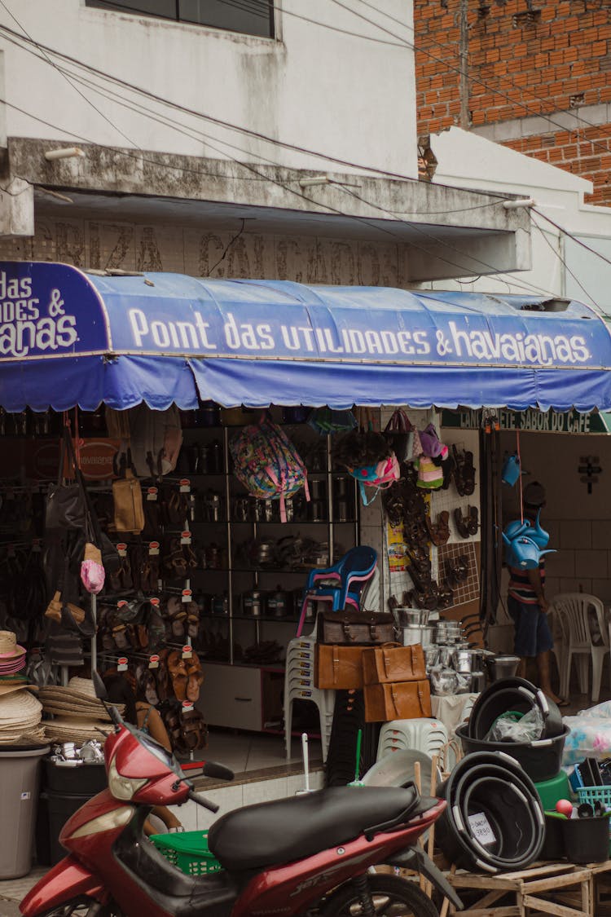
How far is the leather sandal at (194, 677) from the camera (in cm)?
1005.5
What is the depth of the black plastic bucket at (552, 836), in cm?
759.0
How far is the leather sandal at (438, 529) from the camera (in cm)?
1153.9
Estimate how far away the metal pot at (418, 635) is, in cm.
1031.2
